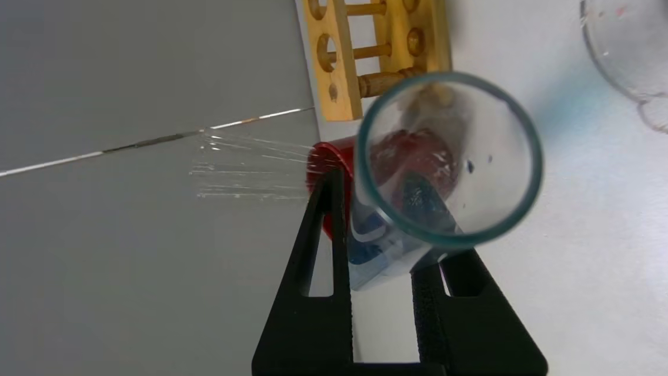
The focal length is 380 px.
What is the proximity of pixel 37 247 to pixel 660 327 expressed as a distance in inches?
18.52

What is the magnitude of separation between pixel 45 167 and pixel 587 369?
0.456m

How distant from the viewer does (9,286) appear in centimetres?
34.4

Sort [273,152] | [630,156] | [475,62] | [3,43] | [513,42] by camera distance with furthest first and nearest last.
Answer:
[273,152] → [3,43] → [475,62] → [513,42] → [630,156]

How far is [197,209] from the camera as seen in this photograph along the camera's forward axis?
0.414 meters

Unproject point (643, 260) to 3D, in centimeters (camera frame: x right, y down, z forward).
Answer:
(16.1, 3.8, 19.2)

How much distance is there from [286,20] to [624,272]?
0.387 meters

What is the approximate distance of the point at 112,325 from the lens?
0.392m

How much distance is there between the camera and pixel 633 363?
0.211m

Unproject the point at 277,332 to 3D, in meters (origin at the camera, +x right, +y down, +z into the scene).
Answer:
(-0.011, 0.029, 0.075)

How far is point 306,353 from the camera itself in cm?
7.0

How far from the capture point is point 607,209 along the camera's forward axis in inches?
7.88

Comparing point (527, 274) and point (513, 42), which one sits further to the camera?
point (527, 274)

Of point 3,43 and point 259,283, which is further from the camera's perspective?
point 259,283

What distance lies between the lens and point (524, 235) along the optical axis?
0.253 meters

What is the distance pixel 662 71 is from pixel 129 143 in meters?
0.402

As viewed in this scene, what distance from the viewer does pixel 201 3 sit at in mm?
380

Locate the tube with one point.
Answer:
(374, 249)
